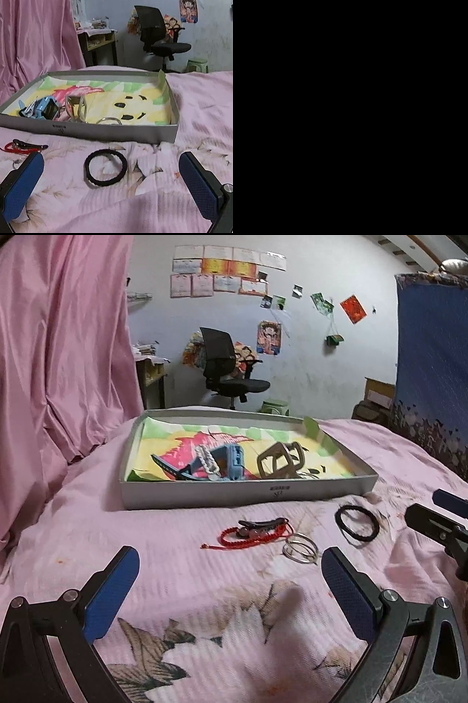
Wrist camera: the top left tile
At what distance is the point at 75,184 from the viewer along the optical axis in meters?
0.171

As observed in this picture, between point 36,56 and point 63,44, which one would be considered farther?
point 63,44

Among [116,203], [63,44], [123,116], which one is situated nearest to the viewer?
[116,203]

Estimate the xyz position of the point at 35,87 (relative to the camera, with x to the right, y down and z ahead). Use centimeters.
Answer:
(-22.7, -8.1, 41.0)

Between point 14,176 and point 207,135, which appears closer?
point 14,176

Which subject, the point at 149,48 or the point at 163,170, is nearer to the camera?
the point at 163,170

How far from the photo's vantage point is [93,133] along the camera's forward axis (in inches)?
9.28

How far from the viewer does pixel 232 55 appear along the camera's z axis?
174.1 centimetres

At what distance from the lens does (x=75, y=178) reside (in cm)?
17.6

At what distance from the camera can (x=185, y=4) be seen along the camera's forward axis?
1586mm

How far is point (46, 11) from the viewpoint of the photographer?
0.897 meters

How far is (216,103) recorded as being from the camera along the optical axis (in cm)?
31.5

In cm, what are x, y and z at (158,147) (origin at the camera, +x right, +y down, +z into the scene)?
(5.6, 4.2, 21.0)

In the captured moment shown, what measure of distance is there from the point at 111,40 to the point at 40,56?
118.1 centimetres

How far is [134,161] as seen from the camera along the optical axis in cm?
18.7

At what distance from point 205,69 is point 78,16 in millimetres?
1722

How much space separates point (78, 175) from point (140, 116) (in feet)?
0.533

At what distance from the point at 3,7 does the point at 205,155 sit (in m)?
1.074

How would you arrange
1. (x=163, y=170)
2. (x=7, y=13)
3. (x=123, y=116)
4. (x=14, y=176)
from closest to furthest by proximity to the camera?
(x=14, y=176) < (x=163, y=170) < (x=123, y=116) < (x=7, y=13)

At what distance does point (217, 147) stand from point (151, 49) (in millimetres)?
1642

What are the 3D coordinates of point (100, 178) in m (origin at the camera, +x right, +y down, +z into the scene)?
(-0.018, 0.074, 0.181)

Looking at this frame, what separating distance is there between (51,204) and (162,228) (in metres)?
0.109

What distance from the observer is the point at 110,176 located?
0.593 ft
